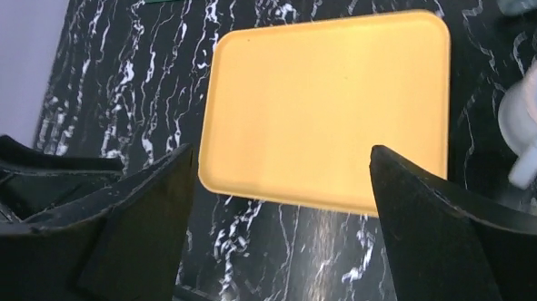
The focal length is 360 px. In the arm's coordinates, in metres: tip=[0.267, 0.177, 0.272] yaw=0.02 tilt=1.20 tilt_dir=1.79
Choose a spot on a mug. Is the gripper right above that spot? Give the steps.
Mug: pixel (536, 108)
Spot straight below the gripper: (401, 186)
Offset right in the picture ≈ 0.116 m
Offset up in the picture ≈ 0.045 m
Picture right, in the arm's axes = (cos(yaw), sin(yaw)) = (cos(0.02), sin(0.02)) = (1.000, 0.020)
Picture up, in the arm's axes = (-sin(yaw), cos(yaw)) = (-0.020, 1.000)
Move = offset right * picture right + offset up * picture up = 0.116 * (1.000, 0.020) + 0.045 * (-0.020, 1.000) = (0.115, 0.047) m
Goal = tip + move = (0.267, 0.177) + (0.115, 0.047) = (0.382, 0.224) m
Distance to move = sqrt(0.115^2 + 0.047^2) = 0.124 m
Lined up (within 0.02 m)? 0.124 >= 0.02, so no
